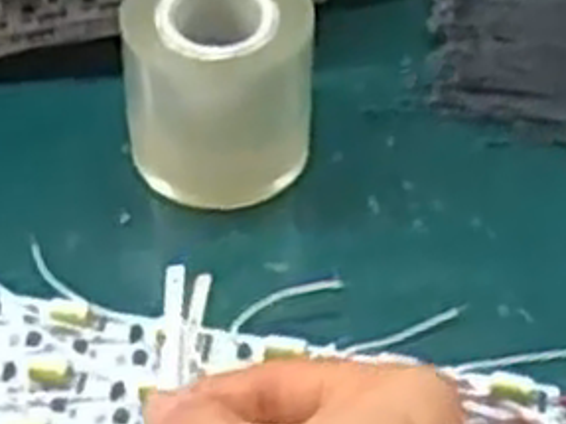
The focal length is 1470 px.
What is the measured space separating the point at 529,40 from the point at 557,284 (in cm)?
10.8

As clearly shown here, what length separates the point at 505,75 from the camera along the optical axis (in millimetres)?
538

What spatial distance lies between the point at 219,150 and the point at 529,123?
11.5 cm

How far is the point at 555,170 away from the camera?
0.514 metres

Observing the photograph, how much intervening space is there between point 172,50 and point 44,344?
101 millimetres

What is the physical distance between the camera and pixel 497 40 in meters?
0.548

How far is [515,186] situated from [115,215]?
0.453 ft

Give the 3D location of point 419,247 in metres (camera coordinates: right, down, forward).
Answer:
(0.046, 0.012, 0.496)

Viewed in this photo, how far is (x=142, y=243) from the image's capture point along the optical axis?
0.491 meters

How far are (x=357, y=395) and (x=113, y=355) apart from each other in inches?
4.93

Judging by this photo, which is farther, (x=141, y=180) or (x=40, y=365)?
(x=141, y=180)

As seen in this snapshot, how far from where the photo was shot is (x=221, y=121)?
478 millimetres

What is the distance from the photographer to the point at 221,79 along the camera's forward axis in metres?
0.468

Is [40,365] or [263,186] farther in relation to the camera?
[263,186]

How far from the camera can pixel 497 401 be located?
1.455 ft

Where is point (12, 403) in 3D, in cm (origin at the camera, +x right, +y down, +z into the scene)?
(-8.3, 5.9, 44.6)

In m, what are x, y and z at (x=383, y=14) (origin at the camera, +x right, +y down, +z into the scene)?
(0.038, -0.075, 0.559)

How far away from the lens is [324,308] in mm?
479

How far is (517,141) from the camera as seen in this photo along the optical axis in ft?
1.711

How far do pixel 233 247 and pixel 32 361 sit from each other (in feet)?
0.263
